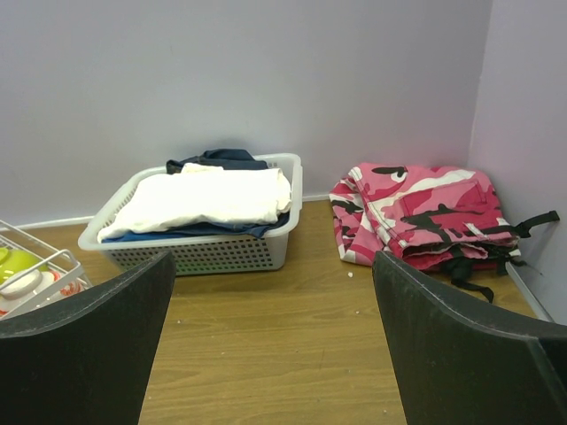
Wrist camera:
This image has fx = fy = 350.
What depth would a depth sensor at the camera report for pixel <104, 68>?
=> ~63 centimeters
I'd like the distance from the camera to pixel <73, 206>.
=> ~81 centimeters
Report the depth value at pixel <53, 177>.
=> ~76 centimeters
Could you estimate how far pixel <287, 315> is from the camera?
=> ~49 centimeters
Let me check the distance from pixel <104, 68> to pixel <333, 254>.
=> ~53 centimeters
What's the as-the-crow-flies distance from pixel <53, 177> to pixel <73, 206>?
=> ~8 centimeters
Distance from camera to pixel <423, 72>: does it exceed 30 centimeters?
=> Yes
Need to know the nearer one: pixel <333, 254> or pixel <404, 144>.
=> Pixel <333, 254>
